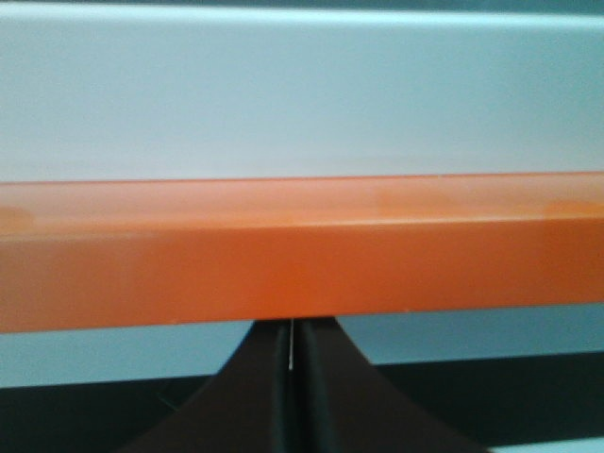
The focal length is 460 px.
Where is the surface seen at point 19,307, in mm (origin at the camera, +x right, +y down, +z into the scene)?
(-53, 20, 93)

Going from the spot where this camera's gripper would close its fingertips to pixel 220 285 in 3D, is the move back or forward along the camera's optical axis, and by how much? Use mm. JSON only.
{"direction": "back", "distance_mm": 27}

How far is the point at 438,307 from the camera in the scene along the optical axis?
101 millimetres

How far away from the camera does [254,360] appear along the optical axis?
83 millimetres

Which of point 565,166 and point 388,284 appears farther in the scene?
point 565,166

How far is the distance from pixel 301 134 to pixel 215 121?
0.86 inches

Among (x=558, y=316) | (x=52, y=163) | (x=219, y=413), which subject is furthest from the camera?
(x=558, y=316)

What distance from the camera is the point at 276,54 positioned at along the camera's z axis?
110mm

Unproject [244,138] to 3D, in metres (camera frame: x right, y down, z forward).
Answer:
(-0.012, -0.017, 0.119)

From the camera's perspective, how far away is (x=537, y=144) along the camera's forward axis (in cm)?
12.6

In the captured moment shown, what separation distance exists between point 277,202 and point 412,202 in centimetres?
3.0

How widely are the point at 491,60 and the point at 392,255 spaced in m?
0.057

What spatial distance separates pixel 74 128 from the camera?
0.115m

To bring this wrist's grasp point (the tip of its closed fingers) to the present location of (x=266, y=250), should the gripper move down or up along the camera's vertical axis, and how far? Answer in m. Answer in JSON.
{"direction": "up", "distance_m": 0.021}

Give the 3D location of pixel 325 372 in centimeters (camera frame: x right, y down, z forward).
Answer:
(0.6, 2.8, 7.9)

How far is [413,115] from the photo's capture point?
0.392 ft

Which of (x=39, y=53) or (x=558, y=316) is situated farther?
(x=558, y=316)

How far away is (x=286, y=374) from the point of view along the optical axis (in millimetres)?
91

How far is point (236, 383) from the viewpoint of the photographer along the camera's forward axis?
0.248ft

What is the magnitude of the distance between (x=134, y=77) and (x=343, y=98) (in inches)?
1.98

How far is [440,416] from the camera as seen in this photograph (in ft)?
0.632

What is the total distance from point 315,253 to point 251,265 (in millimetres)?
13

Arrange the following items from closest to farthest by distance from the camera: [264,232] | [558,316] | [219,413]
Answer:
[219,413] → [264,232] → [558,316]

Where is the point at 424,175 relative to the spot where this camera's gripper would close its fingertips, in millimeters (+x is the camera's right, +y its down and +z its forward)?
(36, -38, 6)

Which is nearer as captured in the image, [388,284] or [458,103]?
[388,284]

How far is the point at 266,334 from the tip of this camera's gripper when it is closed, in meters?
0.029

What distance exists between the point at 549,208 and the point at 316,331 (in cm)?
5.7
